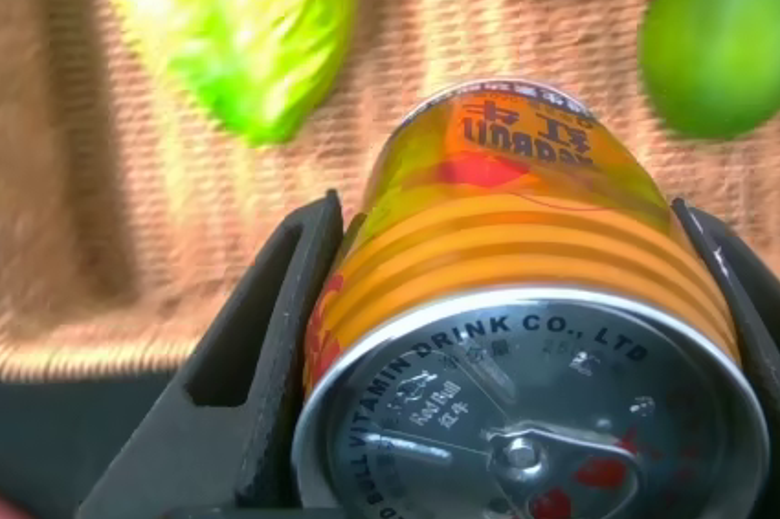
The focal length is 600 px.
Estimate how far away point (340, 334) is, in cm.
8.2
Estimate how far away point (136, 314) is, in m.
0.245
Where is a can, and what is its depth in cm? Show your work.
Location: (531, 433)
Edge pixels: (311, 322), (731, 322)
Size in the image = 731 - 311 = 420 px
Actual size ≈ 6.3 cm
Distance = focal length · actual size / size in the image = 600 · 6.3 / 420 = 9.0 cm
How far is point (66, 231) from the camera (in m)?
0.245
